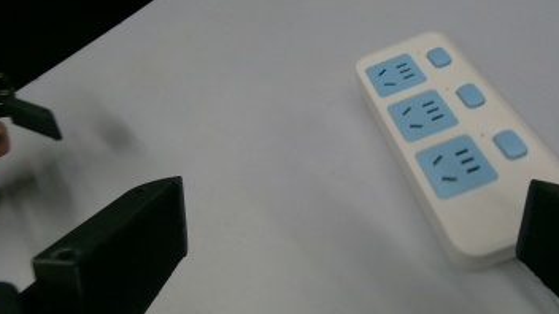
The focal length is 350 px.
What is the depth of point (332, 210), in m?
0.228
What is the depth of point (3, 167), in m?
0.352
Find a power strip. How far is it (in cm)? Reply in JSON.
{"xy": [470, 153], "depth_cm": 19.3}
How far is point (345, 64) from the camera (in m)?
0.303
